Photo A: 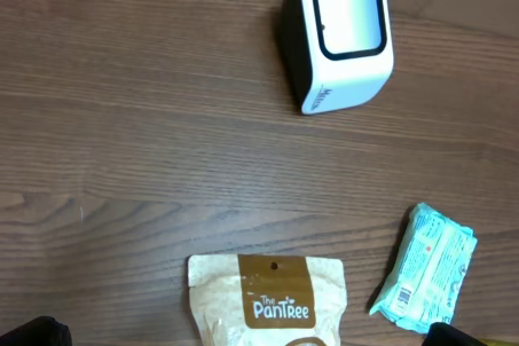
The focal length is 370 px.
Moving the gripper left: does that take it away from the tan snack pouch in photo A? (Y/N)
Y
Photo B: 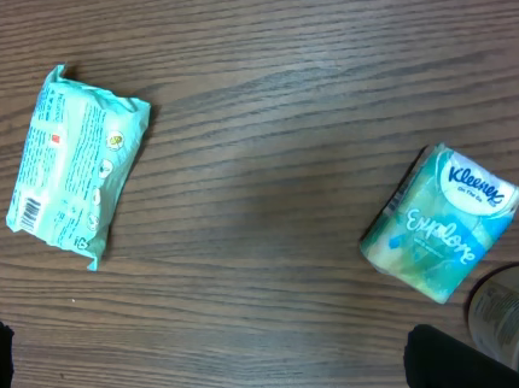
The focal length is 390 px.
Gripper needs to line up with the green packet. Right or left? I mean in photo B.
Left
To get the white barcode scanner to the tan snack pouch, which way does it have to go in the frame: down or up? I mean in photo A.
Down
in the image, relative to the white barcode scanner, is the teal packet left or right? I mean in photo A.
Right
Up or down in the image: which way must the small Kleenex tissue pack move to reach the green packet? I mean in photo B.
Up
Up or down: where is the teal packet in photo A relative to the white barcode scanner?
Down
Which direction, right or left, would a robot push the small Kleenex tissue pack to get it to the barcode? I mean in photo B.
Left
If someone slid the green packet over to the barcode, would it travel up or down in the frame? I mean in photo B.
Down
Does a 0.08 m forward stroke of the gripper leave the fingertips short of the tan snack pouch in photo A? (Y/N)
Y
